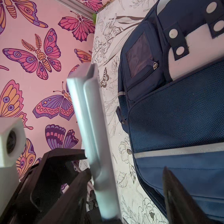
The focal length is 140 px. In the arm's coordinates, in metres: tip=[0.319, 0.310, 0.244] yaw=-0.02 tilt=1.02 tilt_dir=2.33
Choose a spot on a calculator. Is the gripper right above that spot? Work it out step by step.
Calculator: at (89, 130)
Spot straight below the gripper: (201, 156)
Error right in the picture: about -0.005 m
Error up in the picture: about 0.032 m
Picture right, in the arm's axes = (cos(yaw), sin(yaw)) = (cos(-0.02), sin(-0.02)) = (1.000, -0.020)
Picture up, in the arm's axes = (-sin(yaw), cos(yaw)) = (0.020, 1.000)
Move = error right * picture right + error up * picture up = -0.005 * (1.000, -0.020) + 0.032 * (0.020, 1.000) = (-0.004, 0.032) m
New position = tip + move = (0.319, 0.310) + (-0.004, 0.032) = (0.315, 0.342) m
Distance to move = sqrt((-0.004)^2 + 0.032^2) = 0.032 m
Lined up (within 0.02 m)? 0.032 >= 0.02, so no
